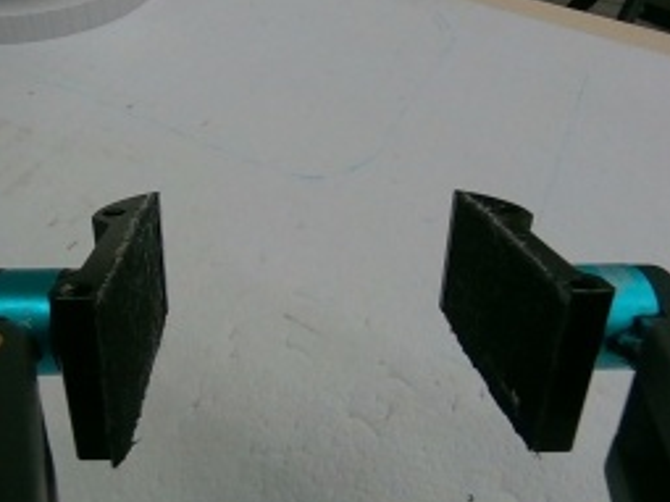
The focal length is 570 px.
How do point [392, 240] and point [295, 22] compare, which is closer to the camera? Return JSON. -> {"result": "point [392, 240]"}
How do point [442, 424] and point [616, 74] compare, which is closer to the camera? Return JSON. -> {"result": "point [442, 424]"}
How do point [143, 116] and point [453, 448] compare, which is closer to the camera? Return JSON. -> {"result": "point [453, 448]"}
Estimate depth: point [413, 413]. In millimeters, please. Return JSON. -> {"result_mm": 170}
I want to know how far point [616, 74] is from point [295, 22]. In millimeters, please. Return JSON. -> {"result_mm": 171}
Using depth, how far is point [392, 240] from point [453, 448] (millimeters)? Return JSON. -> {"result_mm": 81}
